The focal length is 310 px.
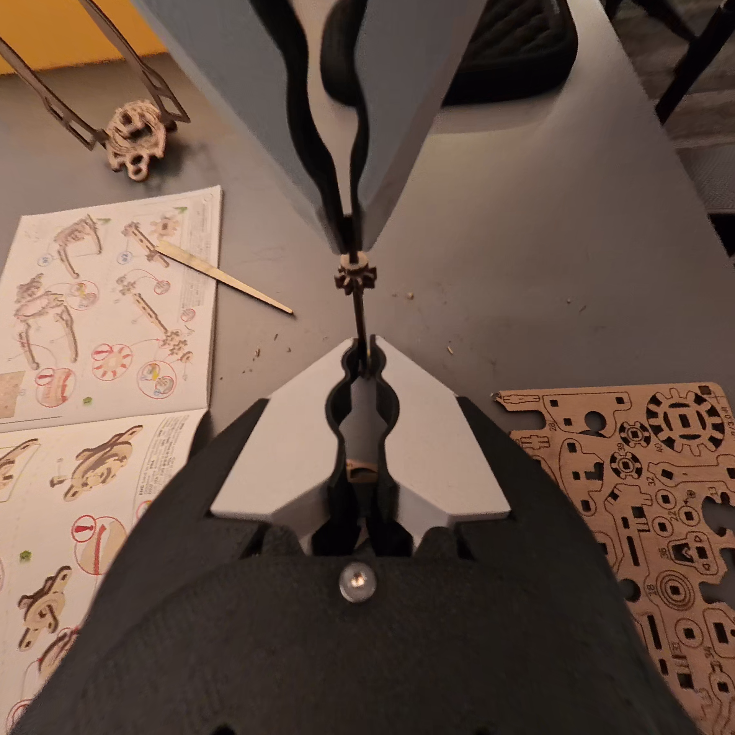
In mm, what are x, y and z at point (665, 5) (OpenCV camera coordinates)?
(1091, -1325, 1129)

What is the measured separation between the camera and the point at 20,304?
0.629ft

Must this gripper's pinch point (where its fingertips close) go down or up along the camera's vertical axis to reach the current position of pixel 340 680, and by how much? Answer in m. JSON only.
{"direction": "down", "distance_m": 0.056}

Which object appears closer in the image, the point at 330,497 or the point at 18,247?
the point at 330,497

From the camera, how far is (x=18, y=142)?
245mm

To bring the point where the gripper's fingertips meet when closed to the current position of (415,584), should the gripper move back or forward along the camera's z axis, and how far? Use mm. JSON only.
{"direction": "back", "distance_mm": 103}

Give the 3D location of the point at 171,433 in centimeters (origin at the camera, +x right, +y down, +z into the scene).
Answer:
(-9.5, 3.2, 14.9)

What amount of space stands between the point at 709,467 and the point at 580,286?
0.10 m

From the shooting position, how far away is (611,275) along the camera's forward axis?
170 millimetres

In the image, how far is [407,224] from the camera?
0.19m

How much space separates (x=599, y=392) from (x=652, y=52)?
1.96 metres

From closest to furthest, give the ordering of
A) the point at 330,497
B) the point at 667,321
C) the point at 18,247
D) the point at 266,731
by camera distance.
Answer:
1. the point at 266,731
2. the point at 330,497
3. the point at 667,321
4. the point at 18,247

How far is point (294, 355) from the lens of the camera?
169 millimetres

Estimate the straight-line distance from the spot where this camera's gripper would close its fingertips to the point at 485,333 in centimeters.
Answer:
6.5

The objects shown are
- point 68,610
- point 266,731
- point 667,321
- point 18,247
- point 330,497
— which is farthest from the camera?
point 18,247

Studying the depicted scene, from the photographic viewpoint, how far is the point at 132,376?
169mm

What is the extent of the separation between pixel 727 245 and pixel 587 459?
46.0 cm

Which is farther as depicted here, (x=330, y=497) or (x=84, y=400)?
(x=84, y=400)

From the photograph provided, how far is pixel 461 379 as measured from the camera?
158 millimetres

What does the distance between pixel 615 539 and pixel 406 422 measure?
0.12 meters

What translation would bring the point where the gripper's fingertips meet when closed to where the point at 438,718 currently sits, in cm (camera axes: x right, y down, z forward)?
(0.9, 5.7, -11.5)

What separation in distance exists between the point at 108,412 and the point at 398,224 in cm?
19.5

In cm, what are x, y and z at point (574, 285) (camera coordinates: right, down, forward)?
(11.4, -4.5, 17.0)

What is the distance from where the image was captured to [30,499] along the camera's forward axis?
0.14m

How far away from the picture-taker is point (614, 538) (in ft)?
0.42

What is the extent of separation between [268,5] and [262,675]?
10.4cm

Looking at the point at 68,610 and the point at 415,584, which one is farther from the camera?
the point at 68,610
